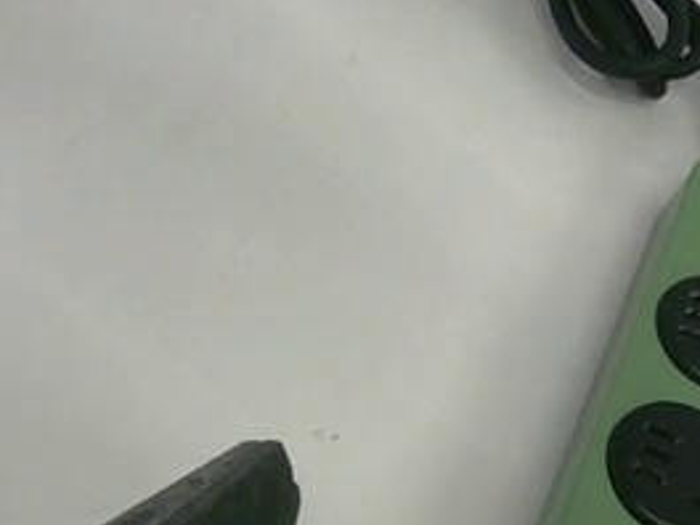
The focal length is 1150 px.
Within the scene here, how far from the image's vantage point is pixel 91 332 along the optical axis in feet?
0.952

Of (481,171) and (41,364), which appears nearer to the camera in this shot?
(41,364)

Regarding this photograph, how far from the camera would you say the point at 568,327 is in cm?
31.7

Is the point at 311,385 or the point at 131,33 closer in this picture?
the point at 311,385

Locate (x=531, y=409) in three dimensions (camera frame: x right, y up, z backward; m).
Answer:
(0.048, -0.039, -0.299)

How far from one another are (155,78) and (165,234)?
0.054 metres

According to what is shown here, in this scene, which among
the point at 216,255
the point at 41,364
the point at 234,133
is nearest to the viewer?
the point at 41,364

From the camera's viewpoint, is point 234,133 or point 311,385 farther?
point 234,133

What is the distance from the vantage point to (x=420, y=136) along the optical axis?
13.74 inches

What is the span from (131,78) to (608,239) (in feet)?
0.466

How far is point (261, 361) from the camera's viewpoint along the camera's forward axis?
29.3cm

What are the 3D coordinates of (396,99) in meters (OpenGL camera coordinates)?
(0.015, 0.049, -0.356)

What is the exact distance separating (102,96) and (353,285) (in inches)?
3.39

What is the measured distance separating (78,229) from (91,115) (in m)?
0.038

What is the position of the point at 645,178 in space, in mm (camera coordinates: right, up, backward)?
(94, 27, -358)

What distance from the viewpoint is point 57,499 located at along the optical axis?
0.264 metres

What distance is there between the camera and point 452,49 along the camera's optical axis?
37.4 cm

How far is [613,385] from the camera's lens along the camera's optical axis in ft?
0.905

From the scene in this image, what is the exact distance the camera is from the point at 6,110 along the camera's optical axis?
32.5cm

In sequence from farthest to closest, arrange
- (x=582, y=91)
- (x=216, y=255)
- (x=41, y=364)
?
(x=582, y=91), (x=216, y=255), (x=41, y=364)

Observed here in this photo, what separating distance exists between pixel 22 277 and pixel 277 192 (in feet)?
0.224

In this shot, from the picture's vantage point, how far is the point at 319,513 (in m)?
0.272

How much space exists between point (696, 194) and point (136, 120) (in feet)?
0.509
